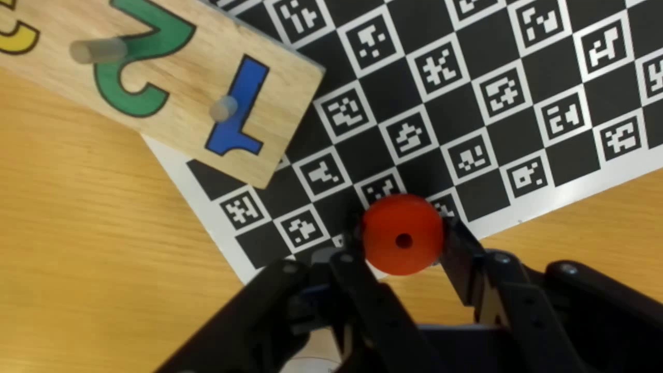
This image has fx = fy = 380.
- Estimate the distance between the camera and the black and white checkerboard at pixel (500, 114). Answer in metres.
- 0.154 m
